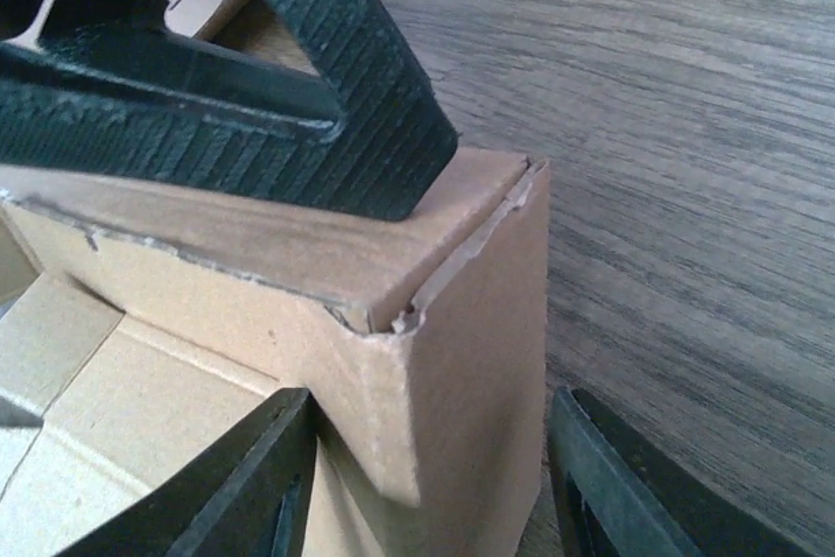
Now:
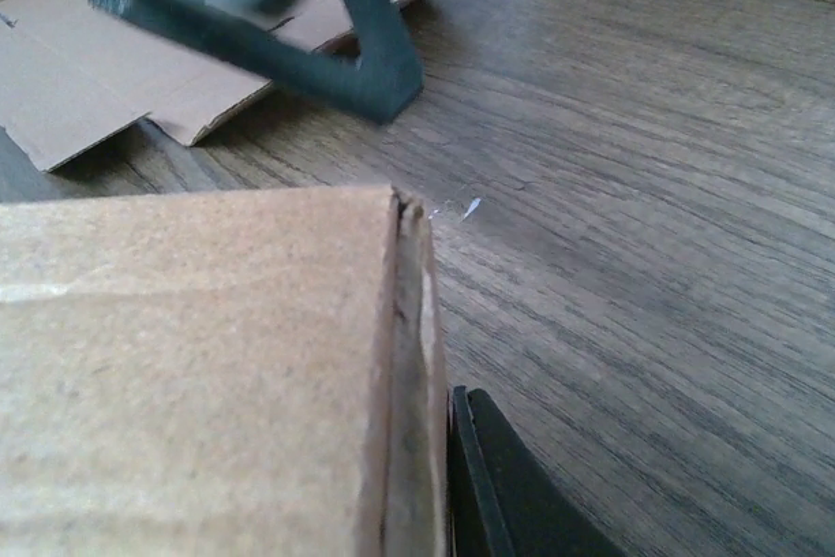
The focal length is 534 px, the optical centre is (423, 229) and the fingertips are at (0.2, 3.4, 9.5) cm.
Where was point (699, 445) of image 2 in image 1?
[585, 270]
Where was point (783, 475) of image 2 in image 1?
[650, 281]
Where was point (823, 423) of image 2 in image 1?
[686, 234]
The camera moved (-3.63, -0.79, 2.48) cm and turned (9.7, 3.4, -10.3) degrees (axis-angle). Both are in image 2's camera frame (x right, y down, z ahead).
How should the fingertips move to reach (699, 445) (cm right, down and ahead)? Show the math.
Same point in image 1: (585, 270)
Lens distortion: small
Corrected for the turn = (585, 270) rotated by (-9.7, -3.4, 10.3) degrees = (537, 388)
Disparity in x = 537 - 699 = -162 px
Pixels from centre = 537 - 423 = 114 px
Depth = (focal length * move right - pixels from centre * move ahead) / disparity = (534 * (-3.63) - 114 * 2.48) / (-162) = (-1938.42 - 282.72) / (-162) = -2221.14 / (-162) = 13.7 cm
Right of the camera = (x - centre x) * depth / focal length = (699 - 423) * 13.7 / 534 = 7.1 cm
Down from the camera = (y - centre y) * depth / focal length = (445 - 229) * 13.7 / 534 = 5.5 cm
Offset = (right, down, depth) - fingertips = (7.1, 5.5, 13.7) - (0.2, 3.4, 9.5) = (6.9, 2.1, 4.2) cm
Would the fingertips close on that exact spot? no
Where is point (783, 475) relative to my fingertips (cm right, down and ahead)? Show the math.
Same point in image 1: (650, 281)
Lens distortion: small
Corrected for the turn = (650, 281) rotated by (-9.7, -3.4, 10.3) degrees = (600, 410)
Disparity in x = 600 - 783 = -183 px
Pixels from centre = 600 - 423 = 177 px
Depth = (focal length * move right - pixels from centre * move ahead) / disparity = (534 * (-3.63) - 177 * 2.48) / (-183) = (-1938.42 - 438.96) / (-183) = -2377.38 / (-183) = 13.0 cm
Right of the camera ~ 8.9 cm
Down from the camera ~ 6.1 cm
Offset = (right, down, depth) - fingertips = (8.9, 6.1, 13.0) - (0.2, 3.4, 9.5) = (8.7, 2.7, 3.5) cm
Would the fingertips close on that exact spot? no
